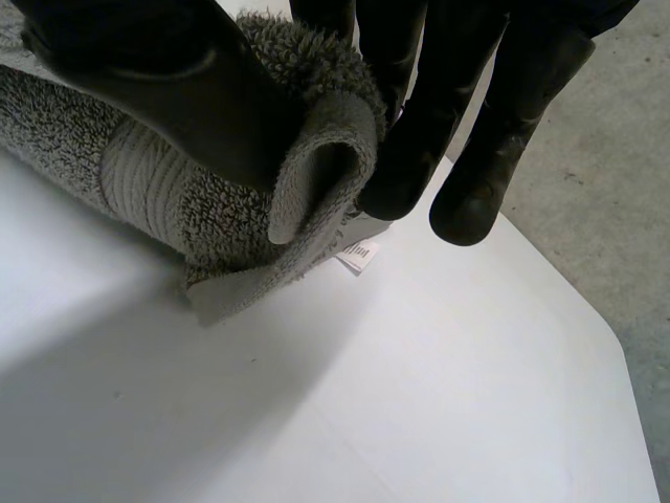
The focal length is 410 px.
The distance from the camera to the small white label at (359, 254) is 13 inches.
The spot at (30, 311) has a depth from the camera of 6 inches.
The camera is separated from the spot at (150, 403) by 6 inches.
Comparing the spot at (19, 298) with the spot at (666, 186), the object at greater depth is the spot at (666, 186).
